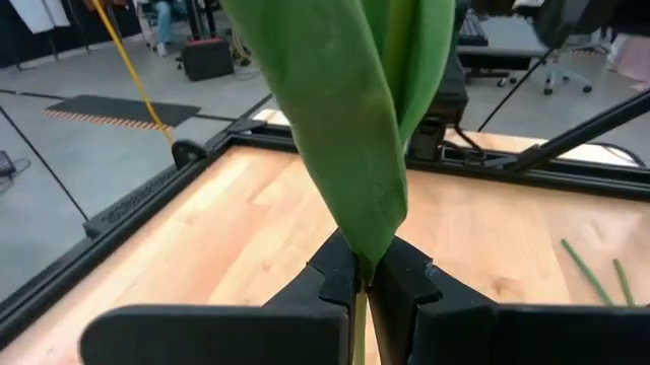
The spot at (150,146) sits 2.43 meters from the camera.
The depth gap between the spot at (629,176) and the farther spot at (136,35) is 4.68 meters.
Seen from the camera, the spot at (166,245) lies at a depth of 0.42 meters.
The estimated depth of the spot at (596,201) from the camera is 0.48 meters.
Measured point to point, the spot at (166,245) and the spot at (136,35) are 6.06 meters apart.
